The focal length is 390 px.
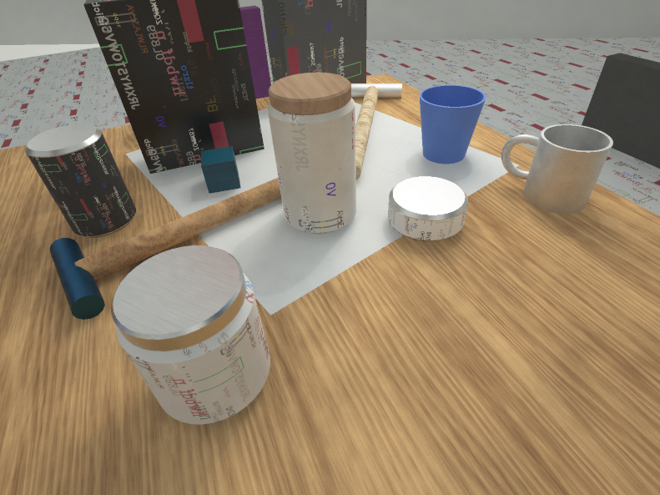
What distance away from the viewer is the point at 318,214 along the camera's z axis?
0.419 m

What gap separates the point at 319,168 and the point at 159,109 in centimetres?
28.0

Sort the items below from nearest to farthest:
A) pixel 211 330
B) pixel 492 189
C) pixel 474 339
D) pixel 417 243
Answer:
pixel 211 330, pixel 474 339, pixel 417 243, pixel 492 189

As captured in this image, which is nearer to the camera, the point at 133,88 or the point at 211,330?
the point at 211,330

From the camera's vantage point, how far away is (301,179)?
394mm

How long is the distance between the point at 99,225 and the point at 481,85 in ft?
8.796

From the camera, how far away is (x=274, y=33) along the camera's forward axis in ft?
2.163

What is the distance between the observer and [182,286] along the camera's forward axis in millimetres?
248

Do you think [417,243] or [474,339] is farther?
[417,243]

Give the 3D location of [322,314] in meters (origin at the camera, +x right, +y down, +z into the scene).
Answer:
(-0.007, 0.060, 0.355)

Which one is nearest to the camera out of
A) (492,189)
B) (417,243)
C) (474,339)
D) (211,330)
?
(211,330)

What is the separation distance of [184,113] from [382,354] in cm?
42.5

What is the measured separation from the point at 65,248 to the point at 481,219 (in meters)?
0.447

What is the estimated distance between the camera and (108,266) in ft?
1.299

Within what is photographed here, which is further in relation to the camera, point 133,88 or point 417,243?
point 133,88

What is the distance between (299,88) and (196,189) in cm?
23.4

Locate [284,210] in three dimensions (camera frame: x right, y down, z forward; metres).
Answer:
(-0.051, -0.042, 0.446)

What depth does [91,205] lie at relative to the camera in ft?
1.420

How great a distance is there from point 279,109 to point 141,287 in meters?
0.203

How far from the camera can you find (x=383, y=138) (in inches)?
24.49

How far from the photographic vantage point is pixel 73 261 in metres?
0.389

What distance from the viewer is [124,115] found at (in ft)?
8.211

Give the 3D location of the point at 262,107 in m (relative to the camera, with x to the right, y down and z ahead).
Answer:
(-0.129, -0.268, 0.752)
